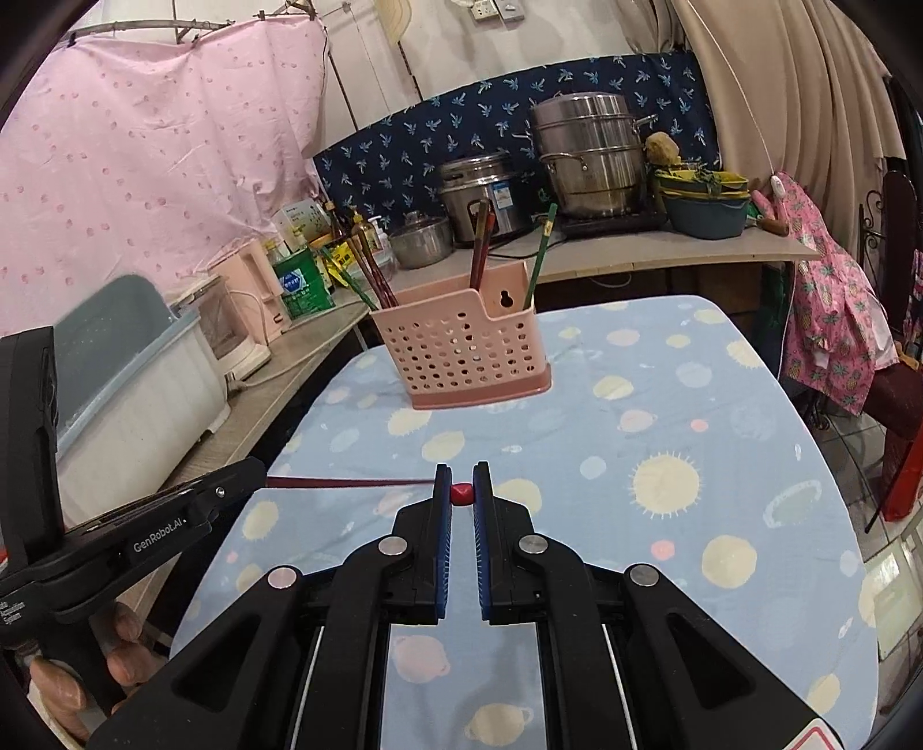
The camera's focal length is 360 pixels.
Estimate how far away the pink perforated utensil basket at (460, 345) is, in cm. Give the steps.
Actual span ≈ 16.0 cm
Opposite edges: (445, 278), (475, 404)
Span in pixels = √((475 - 445)² + (404 - 278)²) = 130 px
Distance from the camera = focal length × actual span / span in pixels = 360 × 16.0 / 130 = 44.3 cm
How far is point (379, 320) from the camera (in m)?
0.409
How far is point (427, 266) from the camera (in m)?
0.955
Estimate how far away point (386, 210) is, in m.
1.234
